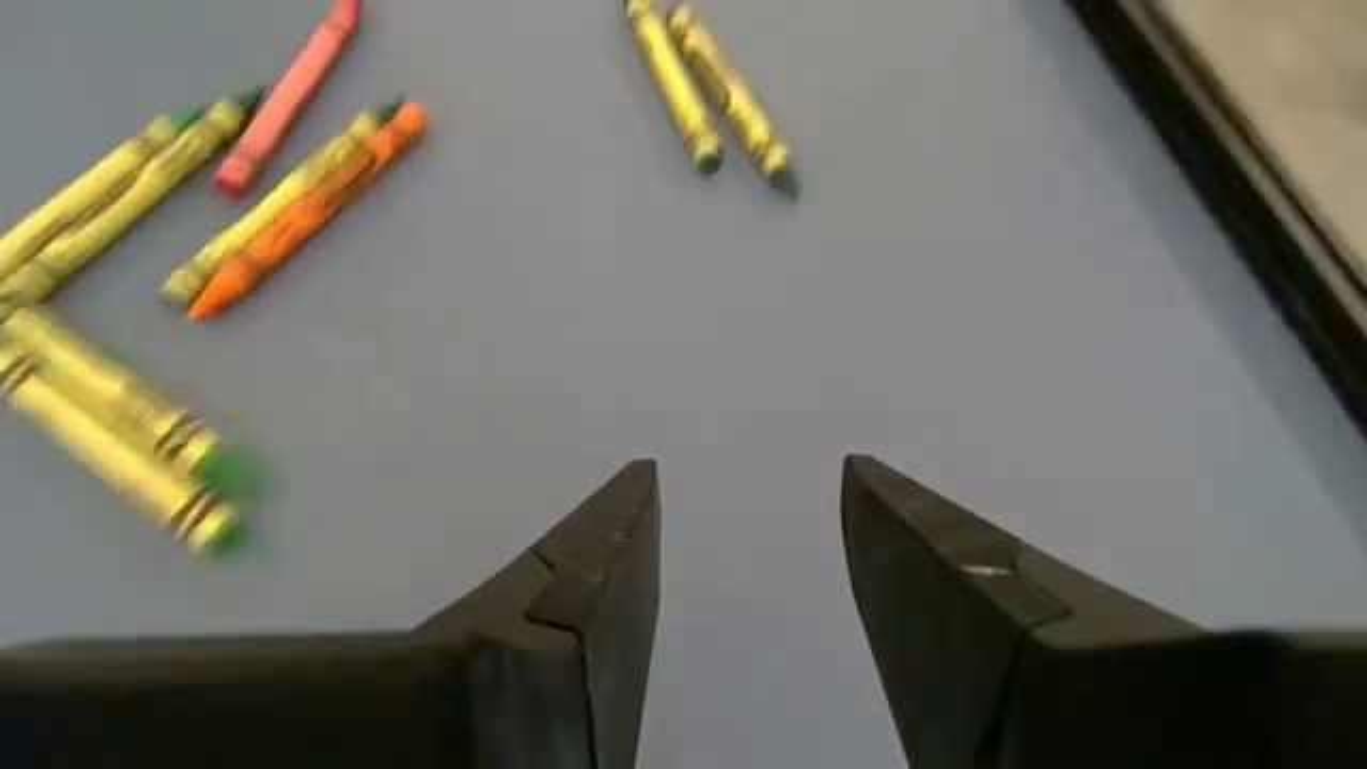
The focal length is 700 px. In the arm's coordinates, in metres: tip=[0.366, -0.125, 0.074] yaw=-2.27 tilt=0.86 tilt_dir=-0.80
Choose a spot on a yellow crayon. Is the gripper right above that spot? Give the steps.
Yellow crayon: at (182, 287)
Spot straight below the gripper: (690, 601)
Offset right in the picture ≈ -0.141 m
Offset up in the picture ≈ 0.077 m
Picture right, in the arm's axes = (cos(yaw), sin(yaw)) = (cos(-2.27), sin(-2.27)) = (-0.644, -0.765)
Picture up, in the arm's axes = (-sin(yaw), cos(yaw)) = (0.765, -0.644)
Move = offset right × picture right + offset up × picture up = -0.141 × (-0.644, -0.765) + 0.077 × (0.765, -0.644) = (0.150, 0.058) m
Goal = tip + move = (0.366, -0.125) + (0.150, 0.058) = (0.516, -0.067) m
Length of the move = √(0.150² + 0.058²) = 0.161 m
Lined up (within 0.02 m)? 0.161 ≥ 0.02, so no
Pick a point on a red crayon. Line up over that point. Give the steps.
Red crayon: at (306, 73)
Spot straight below the gripper: (690, 601)
Offset right in the picture ≈ -0.127 m
Offset up in the picture ≈ 0.161 m
Picture right, in the arm's axes = (cos(yaw), sin(yaw)) = (cos(-2.27), sin(-2.27)) = (-0.644, -0.765)
Picture up, in the arm's axes = (-sin(yaw), cos(yaw)) = (0.765, -0.644)
Move = offset right × picture right + offset up × picture up = -0.127 × (-0.644, -0.765) + 0.161 × (0.765, -0.644) = (0.205, -0.007) m
Goal = tip + move = (0.366, -0.125) + (0.205, -0.007) = (0.571, -0.132) m
Length of the move = √(0.205² + (-0.007)²) = 0.205 m
Lined up before the move (within 0.02 m)? 0.205 ≥ 0.02, so no
